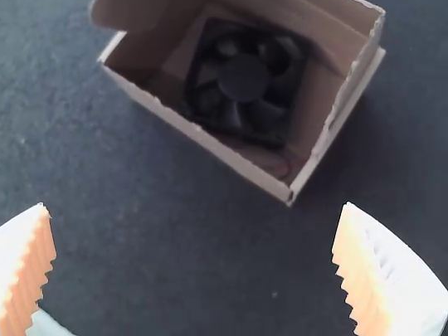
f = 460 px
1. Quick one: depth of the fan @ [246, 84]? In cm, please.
36.7 centimetres
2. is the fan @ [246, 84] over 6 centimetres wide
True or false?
true
